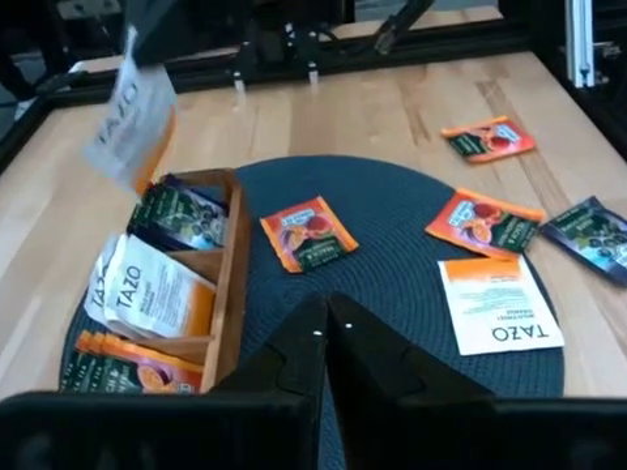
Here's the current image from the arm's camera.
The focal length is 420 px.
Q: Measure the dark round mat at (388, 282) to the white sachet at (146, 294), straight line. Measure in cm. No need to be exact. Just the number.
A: 19
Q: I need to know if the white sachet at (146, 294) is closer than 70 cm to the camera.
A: Yes.
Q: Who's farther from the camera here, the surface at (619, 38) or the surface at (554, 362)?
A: surface at (619, 38)
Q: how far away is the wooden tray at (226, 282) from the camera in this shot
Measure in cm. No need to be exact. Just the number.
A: 30
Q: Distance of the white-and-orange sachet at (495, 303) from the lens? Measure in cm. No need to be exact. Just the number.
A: 32
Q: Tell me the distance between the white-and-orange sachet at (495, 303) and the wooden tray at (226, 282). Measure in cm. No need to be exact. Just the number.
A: 20
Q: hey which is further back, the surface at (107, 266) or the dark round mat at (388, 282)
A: dark round mat at (388, 282)
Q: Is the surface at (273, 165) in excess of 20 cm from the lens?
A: Yes.
